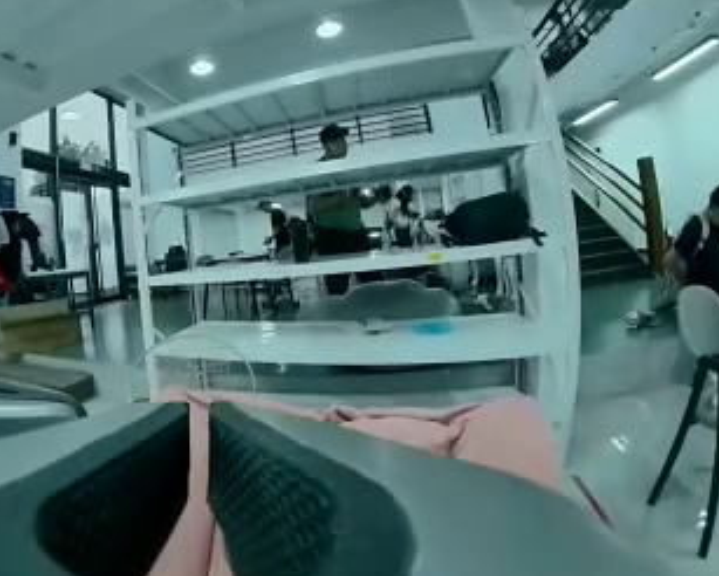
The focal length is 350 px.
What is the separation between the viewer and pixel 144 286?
1.57 metres

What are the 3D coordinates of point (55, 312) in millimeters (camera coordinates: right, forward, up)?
(-2916, 2652, -373)

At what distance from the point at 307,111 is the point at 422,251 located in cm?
103.6

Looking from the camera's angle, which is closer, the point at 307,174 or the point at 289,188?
the point at 307,174

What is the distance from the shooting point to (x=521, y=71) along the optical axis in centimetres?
160.1

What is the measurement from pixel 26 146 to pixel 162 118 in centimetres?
374.7

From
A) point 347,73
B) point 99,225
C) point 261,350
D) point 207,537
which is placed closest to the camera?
point 207,537

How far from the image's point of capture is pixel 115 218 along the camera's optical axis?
14.172 ft

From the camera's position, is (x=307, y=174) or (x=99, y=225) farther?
(x=99, y=225)

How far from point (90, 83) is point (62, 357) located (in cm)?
255.4

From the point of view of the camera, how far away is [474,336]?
6.084ft

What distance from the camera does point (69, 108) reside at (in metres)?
3.45

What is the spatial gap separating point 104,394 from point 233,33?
2.99m

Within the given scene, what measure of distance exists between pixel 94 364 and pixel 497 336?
2.95m

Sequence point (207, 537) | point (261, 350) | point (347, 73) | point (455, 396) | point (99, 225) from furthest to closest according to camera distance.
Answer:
point (99, 225) > point (455, 396) > point (261, 350) > point (347, 73) > point (207, 537)

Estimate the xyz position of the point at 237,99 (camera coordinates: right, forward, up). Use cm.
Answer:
(-52.3, 147.3, 89.8)

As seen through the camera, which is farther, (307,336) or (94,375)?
(94,375)

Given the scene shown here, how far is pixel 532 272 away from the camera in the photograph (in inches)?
78.17

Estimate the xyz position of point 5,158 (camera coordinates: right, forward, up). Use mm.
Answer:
(-4280, 2711, 1561)

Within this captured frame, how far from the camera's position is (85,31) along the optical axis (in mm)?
1622

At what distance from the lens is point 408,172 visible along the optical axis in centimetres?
178.7

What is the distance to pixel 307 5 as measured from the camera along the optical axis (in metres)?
1.92

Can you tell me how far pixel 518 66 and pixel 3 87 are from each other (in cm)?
395.0
